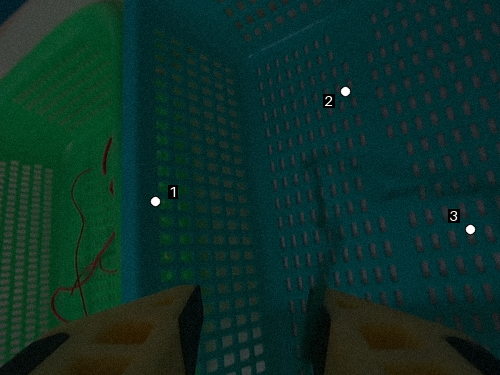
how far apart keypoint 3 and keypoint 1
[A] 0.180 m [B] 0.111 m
[A]
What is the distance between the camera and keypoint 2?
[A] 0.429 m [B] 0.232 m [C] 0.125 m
[B]
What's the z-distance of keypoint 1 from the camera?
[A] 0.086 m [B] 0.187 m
[B]
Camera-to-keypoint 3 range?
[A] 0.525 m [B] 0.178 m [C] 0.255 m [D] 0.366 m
[B]
